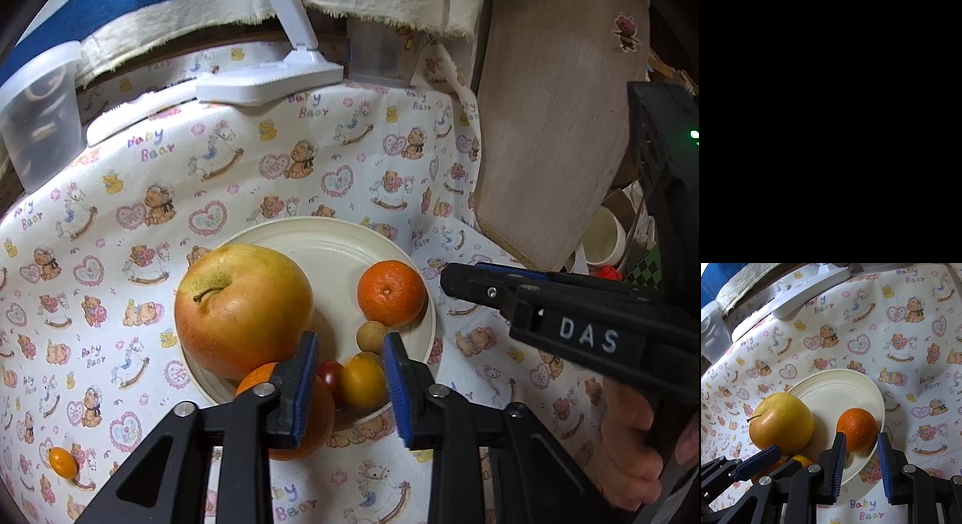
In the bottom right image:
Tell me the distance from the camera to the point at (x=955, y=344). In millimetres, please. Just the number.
205
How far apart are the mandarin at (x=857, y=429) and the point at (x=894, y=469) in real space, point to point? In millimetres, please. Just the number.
88
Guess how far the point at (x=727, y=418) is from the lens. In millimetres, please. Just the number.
383
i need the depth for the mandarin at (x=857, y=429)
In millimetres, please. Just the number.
163
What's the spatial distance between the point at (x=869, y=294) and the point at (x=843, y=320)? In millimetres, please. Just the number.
52
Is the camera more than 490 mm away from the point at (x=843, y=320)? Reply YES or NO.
NO
